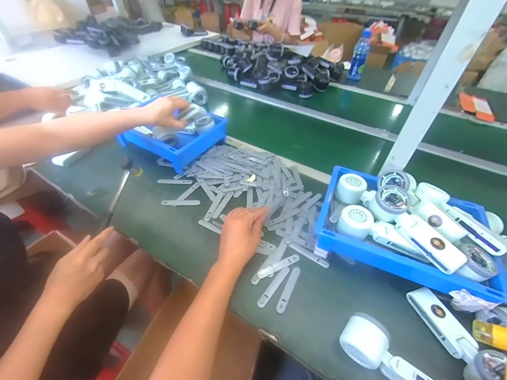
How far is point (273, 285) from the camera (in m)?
0.434
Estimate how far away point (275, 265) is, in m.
0.459
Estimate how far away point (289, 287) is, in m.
0.433
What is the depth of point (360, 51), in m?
1.125
